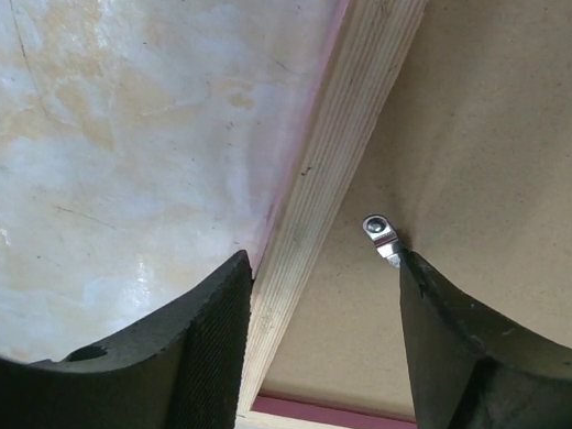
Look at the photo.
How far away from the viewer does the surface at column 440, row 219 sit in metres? 0.143 meters
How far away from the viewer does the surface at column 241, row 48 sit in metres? 0.120 meters
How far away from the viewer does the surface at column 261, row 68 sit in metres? 0.123 meters
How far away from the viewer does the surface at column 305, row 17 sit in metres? 0.113 meters
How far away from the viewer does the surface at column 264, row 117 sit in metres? 0.132 meters
